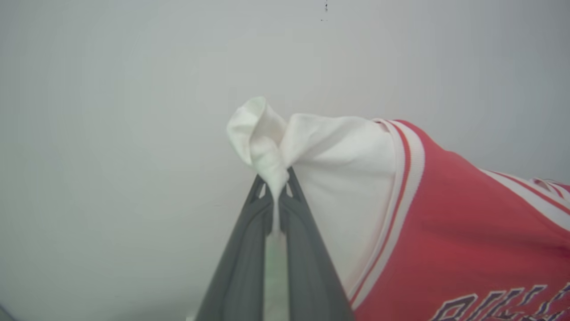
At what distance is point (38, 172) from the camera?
0.33 m

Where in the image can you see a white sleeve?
(351,178)

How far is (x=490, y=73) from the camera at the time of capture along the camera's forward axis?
376 mm

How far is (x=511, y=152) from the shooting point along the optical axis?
0.43 meters

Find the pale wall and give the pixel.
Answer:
(111,133)

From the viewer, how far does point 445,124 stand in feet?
1.31

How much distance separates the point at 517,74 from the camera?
1.242 feet

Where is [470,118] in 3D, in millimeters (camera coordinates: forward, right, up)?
(398, 358, 67)

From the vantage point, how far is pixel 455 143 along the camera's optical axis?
0.41 metres

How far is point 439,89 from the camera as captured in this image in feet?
1.25

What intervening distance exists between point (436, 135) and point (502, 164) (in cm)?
19.0

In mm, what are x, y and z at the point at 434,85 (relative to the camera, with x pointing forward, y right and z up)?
(380, 273, 121)

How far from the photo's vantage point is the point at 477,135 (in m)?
0.41
